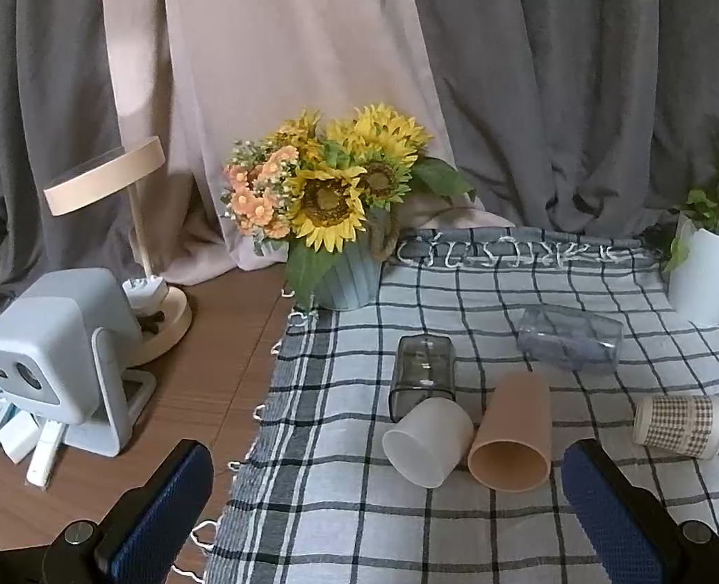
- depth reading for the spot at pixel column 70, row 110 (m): 0.575
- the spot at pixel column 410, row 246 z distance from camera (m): 0.683
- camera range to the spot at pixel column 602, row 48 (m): 0.474
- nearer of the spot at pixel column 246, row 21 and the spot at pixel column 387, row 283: spot at pixel column 246, row 21
